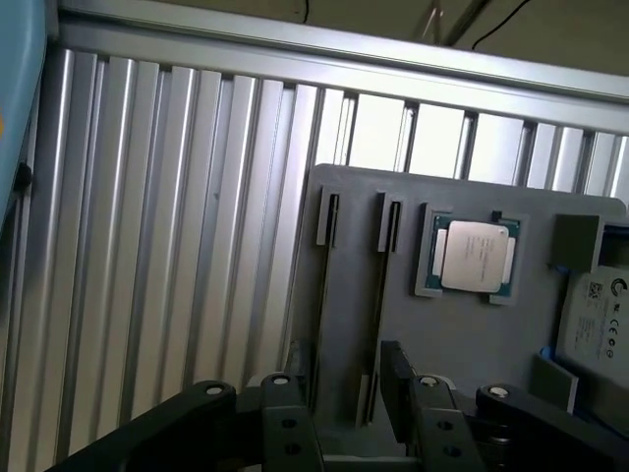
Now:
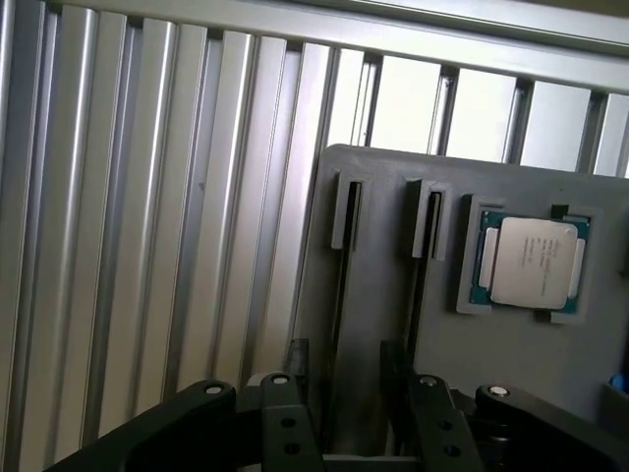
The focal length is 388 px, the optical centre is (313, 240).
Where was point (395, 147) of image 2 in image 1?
[368, 166]
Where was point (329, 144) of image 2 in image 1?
[317, 163]
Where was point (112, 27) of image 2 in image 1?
[148, 73]
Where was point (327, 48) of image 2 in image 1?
[315, 88]
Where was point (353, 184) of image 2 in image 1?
[332, 196]
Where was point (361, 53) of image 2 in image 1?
[341, 92]
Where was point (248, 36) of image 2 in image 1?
[253, 80]
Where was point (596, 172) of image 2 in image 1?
[528, 184]
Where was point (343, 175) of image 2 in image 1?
[325, 189]
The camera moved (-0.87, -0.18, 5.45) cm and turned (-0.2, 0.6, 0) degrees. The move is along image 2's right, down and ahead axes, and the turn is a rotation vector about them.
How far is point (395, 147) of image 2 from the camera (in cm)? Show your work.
Match in image 1: (368, 166)
Lens distortion: small
Without the rotation = (368, 166) rotated by (0.2, -0.6, 0) degrees = (364, 165)
Parallax in x = 364 − 395 = -31 px
Pixels from centre = 364 − 313 = 51 px
Depth = (focal length × move right − pixels from centre × move ahead) / parallax = (388 × (-0.87) − 51 × 5.45) / (-31) = (-337.56 − 277.95) / (-31) = -615.51 / (-31) = 19.9 cm
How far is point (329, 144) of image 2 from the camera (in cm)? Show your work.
Match in image 1: (317, 163)
Lens distortion: small
Without the rotation = (317, 163) rotated by (0.2, -0.6, 0) degrees = (313, 162)
Parallax in y = 162 − 144 = 18 px
Pixels from centre = 162 − 240 = -78 px
Depth = (focal length × move down − pixels from centre × move ahead) / parallax = (388 × (-0.18) − (-78) × 5.45) / 18 = (-69.84 − (-425.1)) / 18 = 355.26 / 18 = 19.7 cm
